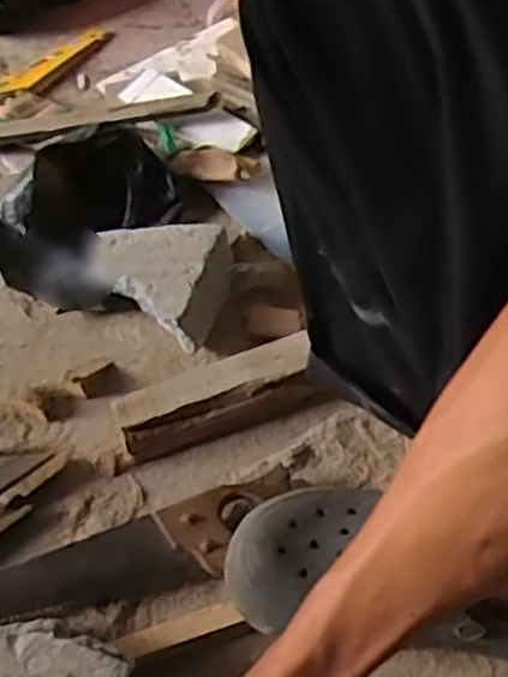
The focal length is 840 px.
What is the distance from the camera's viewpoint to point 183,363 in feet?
2.701

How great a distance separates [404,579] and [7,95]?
3.034ft

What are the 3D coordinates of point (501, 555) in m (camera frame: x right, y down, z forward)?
(0.103, 0.090, 0.339)

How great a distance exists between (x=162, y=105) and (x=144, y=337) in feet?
0.956

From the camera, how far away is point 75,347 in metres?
0.851

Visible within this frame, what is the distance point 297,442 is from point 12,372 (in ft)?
0.958

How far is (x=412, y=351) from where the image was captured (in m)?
0.459

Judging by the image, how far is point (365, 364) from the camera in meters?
0.526

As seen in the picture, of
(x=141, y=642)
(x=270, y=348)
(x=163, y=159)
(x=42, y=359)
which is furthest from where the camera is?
(x=163, y=159)

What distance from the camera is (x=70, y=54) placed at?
3.776ft

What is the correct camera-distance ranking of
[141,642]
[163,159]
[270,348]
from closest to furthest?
[141,642], [270,348], [163,159]

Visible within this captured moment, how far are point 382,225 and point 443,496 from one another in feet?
0.418

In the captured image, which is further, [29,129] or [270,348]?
[29,129]

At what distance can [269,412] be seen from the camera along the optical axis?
0.770 metres

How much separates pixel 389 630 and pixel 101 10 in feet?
3.516

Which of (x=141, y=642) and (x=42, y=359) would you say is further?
(x=42, y=359)

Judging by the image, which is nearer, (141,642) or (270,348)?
(141,642)

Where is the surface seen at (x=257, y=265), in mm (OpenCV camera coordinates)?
(5, -77, 899)

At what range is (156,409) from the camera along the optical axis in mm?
740

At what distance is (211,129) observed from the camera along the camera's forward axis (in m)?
0.985

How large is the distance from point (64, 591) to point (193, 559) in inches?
4.01

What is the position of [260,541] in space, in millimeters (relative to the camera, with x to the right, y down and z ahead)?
(5, 148, 610)

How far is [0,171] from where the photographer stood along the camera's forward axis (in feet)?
3.335
